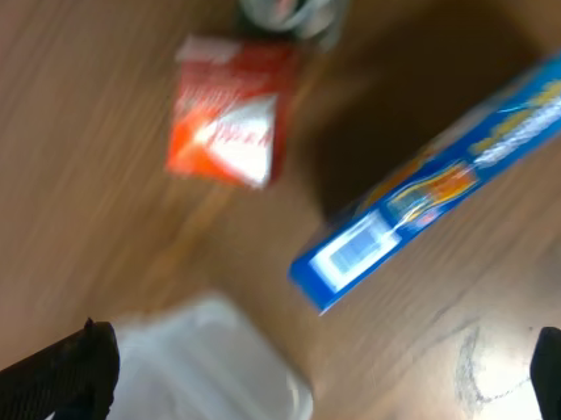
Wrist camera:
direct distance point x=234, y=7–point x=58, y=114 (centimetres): 16.6
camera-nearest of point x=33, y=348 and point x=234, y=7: point x=234, y=7
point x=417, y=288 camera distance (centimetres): 27.3
